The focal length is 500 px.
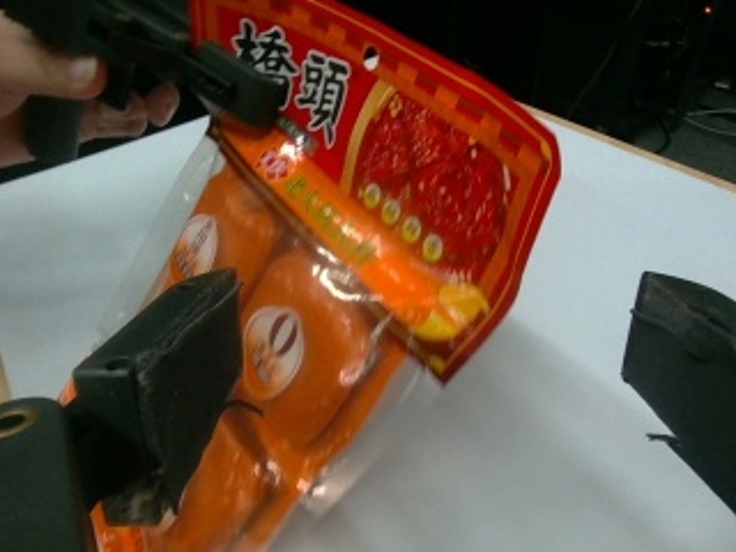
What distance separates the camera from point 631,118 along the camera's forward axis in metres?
1.546

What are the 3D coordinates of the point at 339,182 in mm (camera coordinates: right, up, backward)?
(-11, 37, -201)

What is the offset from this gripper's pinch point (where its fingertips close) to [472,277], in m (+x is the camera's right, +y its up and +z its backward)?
(0.022, 0.008, -0.052)

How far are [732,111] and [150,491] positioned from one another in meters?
2.186

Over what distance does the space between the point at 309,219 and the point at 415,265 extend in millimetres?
49

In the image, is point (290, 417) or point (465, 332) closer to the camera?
point (465, 332)

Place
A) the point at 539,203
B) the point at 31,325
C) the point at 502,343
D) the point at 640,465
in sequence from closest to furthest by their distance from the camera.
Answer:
the point at 539,203, the point at 640,465, the point at 502,343, the point at 31,325

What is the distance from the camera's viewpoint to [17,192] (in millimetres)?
468

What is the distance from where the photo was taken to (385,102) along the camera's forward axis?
0.180 metres

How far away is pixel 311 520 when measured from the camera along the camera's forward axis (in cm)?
23.0

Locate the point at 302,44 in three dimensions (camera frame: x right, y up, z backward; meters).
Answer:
(-0.026, 0.093, -0.201)

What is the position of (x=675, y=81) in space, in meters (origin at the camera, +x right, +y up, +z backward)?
(0.925, 0.585, -1.466)

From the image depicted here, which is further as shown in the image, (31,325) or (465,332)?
(31,325)

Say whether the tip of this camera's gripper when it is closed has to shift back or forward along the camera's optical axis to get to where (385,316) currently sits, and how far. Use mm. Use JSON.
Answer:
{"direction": "forward", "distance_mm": 60}

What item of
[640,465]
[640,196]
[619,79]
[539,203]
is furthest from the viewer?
[619,79]

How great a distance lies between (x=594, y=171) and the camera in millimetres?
424

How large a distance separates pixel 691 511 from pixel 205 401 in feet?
0.764

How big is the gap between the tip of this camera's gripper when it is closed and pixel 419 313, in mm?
54

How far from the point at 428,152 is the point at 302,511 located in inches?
6.82

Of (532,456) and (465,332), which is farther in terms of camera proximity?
(532,456)

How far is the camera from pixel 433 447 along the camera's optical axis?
251 millimetres

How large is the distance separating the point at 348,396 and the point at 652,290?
115 mm

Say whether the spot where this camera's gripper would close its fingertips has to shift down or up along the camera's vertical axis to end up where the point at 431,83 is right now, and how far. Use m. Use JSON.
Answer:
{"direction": "up", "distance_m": 0.072}

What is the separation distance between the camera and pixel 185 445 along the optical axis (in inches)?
3.03

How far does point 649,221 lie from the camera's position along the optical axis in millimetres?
368

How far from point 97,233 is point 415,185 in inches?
13.10

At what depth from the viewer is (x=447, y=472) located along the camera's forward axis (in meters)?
0.241
